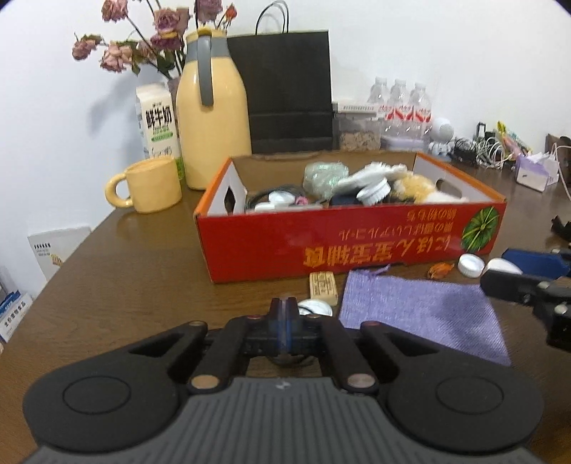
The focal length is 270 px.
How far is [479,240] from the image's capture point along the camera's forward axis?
241mm

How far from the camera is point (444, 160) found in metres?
0.66

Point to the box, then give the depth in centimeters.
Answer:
(321,243), 22.6 centimeters

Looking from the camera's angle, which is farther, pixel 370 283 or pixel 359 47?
pixel 359 47

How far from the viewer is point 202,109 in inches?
16.06

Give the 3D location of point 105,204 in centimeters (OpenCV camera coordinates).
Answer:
(-59.6, -11.5, 74.1)

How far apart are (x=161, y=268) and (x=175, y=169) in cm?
22.4

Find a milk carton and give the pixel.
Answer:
(155, 118)

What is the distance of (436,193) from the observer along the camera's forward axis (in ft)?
0.94

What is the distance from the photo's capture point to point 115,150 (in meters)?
0.66

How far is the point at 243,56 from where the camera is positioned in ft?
1.64

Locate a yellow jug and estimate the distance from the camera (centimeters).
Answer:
(211,121), 42.3 centimeters

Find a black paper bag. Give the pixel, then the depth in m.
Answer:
(289, 93), 0.540 m

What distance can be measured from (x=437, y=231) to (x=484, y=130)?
762mm

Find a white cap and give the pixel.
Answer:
(314, 308)

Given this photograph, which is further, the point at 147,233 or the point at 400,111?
the point at 400,111

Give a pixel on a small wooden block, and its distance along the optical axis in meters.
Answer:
[323,287], 0.216 meters

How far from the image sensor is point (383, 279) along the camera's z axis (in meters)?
0.23

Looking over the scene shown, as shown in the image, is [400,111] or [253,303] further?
[400,111]

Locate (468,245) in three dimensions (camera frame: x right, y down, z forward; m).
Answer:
(0.203, 0.007, 0.243)

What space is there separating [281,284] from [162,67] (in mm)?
562

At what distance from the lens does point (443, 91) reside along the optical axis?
629 mm

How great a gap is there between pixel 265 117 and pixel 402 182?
380 millimetres
